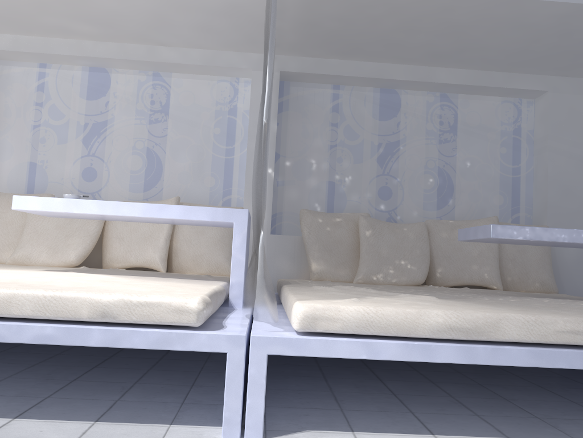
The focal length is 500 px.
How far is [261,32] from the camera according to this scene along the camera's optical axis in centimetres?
330

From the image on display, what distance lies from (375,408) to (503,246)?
2058mm

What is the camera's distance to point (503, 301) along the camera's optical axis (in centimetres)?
216

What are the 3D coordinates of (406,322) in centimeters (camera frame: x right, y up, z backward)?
(35, -31, -153)

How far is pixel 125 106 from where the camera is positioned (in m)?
3.77

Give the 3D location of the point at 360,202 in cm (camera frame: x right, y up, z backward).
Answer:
(52, 12, -381)

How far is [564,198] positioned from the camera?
12.1ft

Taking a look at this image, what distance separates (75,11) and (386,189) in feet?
7.96

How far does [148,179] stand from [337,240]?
1.46m

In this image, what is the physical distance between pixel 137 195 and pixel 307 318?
2543 millimetres

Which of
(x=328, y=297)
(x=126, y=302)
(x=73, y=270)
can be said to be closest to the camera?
(x=126, y=302)

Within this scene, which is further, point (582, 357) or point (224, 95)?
point (224, 95)

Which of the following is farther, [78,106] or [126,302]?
[78,106]

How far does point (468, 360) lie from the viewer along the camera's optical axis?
5.01 feet

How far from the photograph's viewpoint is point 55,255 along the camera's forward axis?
3.18 metres

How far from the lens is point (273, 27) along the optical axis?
1.58 metres

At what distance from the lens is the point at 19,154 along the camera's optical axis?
12.1 ft

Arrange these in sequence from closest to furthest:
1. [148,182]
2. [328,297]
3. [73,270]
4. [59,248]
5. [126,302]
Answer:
1. [126,302]
2. [328,297]
3. [73,270]
4. [59,248]
5. [148,182]

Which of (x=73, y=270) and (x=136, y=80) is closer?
(x=73, y=270)

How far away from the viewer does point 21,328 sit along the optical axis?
4.80ft

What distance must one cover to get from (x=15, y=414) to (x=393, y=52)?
10.0 ft

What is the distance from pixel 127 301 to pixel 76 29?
2.64 metres

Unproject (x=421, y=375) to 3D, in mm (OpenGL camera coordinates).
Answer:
(637, -769, -2483)
